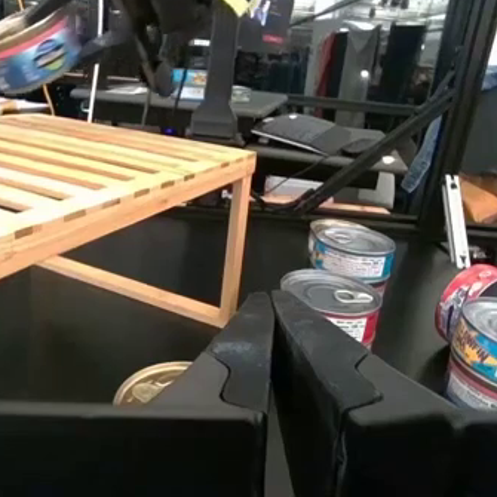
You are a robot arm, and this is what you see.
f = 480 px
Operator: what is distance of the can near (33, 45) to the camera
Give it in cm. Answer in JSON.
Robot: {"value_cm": 38.9}
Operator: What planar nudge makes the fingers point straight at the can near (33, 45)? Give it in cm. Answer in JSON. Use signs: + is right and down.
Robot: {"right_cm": -16.5, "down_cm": -6.7}
